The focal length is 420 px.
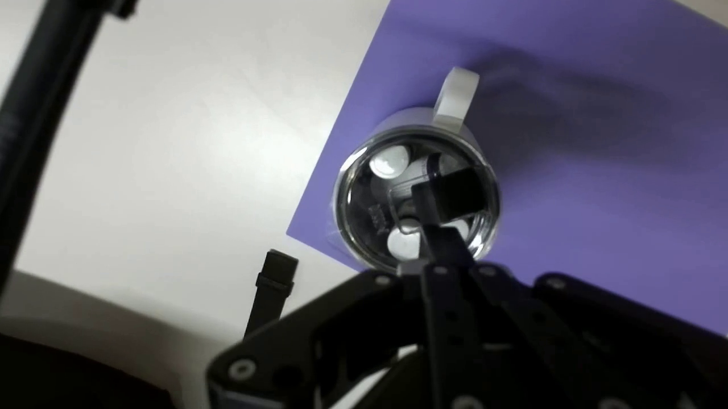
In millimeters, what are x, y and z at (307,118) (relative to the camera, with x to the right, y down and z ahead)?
(-43, -65, 306)

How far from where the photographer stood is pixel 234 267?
0.359m

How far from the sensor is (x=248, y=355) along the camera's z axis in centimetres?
8.9

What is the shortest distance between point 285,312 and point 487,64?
0.256 meters

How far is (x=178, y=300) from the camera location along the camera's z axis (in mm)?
379

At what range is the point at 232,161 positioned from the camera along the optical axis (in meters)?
0.326

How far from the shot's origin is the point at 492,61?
274 mm

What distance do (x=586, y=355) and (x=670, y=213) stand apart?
10.41 inches

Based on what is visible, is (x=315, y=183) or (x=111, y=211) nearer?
(x=315, y=183)

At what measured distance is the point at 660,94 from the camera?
0.266 metres

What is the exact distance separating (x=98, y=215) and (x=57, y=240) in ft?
0.175

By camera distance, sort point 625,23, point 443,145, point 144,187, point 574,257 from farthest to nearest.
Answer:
point 144,187, point 574,257, point 625,23, point 443,145

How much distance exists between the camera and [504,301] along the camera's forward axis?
10.5 centimetres

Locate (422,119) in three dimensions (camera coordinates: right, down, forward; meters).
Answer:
(0.030, -0.048, 0.228)

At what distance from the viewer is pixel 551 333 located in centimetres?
9.2

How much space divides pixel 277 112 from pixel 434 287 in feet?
0.751

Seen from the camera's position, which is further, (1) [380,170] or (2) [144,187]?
(2) [144,187]

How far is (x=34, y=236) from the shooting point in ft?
1.239

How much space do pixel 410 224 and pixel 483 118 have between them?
0.109 m

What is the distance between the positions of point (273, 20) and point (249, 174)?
0.114 metres

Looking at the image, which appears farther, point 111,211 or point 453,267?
point 111,211

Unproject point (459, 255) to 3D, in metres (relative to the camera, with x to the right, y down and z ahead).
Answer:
(0.032, 0.017, 0.141)

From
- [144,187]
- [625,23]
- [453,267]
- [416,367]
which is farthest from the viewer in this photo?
[144,187]
